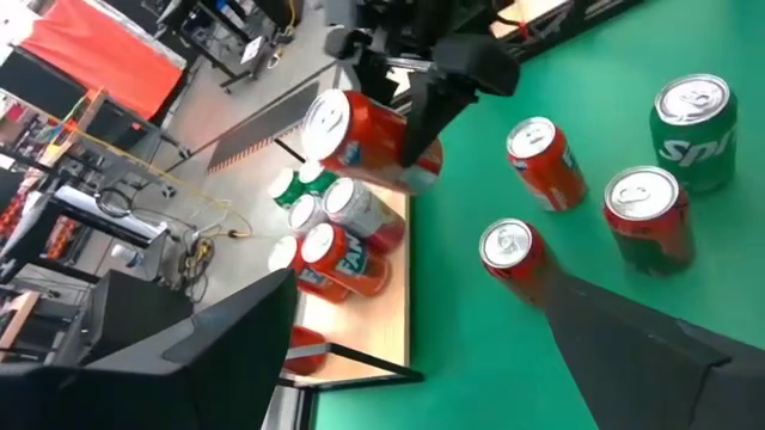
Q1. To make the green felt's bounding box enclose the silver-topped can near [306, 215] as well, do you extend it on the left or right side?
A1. Left

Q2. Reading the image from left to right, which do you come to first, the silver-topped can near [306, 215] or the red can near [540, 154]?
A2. The silver-topped can

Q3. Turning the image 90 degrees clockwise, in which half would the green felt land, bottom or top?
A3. Bottom

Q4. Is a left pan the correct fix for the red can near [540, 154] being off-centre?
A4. No

